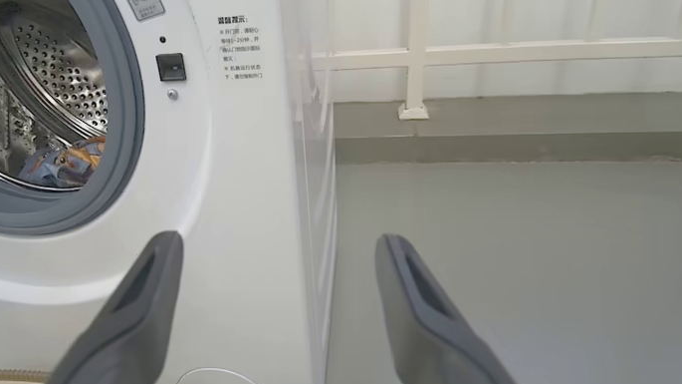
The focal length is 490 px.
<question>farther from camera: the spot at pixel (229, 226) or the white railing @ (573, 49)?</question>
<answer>The white railing @ (573, 49)</answer>
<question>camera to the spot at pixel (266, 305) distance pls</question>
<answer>18.5 inches</answer>
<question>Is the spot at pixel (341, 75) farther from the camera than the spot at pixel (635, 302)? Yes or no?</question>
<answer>Yes</answer>
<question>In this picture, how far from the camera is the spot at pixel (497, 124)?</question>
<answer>45.2 inches</answer>
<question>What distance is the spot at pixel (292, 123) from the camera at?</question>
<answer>14.8 inches</answer>
